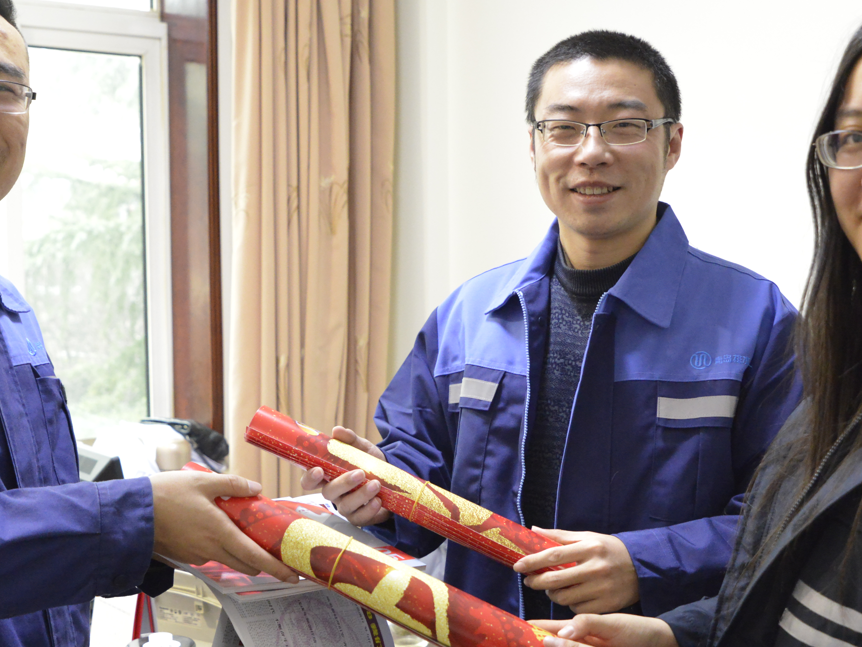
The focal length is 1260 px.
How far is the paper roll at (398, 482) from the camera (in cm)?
128.0
